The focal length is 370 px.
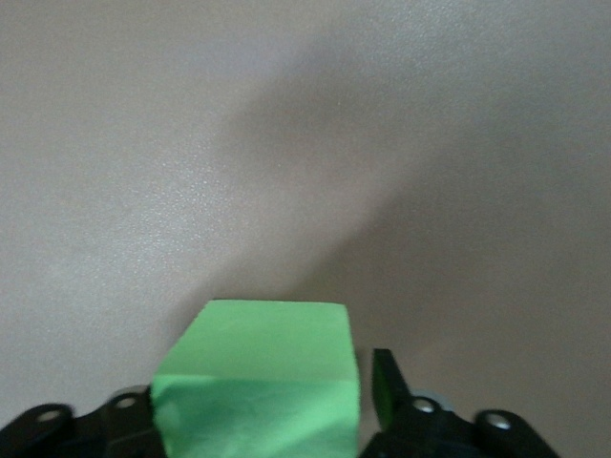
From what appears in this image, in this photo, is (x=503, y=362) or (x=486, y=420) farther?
(x=503, y=362)

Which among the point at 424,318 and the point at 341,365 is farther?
the point at 424,318

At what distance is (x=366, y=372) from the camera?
0.169 meters

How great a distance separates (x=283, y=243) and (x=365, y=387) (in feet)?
0.255

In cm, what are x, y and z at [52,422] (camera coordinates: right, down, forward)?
(-7.0, 5.2, 10.1)

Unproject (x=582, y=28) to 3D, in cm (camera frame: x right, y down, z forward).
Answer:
(10.9, -8.1, 14.6)

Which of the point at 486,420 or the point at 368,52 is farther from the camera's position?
the point at 368,52

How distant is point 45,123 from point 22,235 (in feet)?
0.158

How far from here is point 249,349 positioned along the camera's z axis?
119 mm

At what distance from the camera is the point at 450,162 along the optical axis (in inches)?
6.07

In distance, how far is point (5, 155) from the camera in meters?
0.150

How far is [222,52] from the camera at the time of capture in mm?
145

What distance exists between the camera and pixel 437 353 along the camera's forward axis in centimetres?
16.9

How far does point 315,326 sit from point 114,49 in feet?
0.436

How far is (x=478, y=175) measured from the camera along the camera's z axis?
0.509 ft

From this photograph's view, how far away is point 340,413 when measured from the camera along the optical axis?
0.105 meters

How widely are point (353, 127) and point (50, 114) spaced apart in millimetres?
122
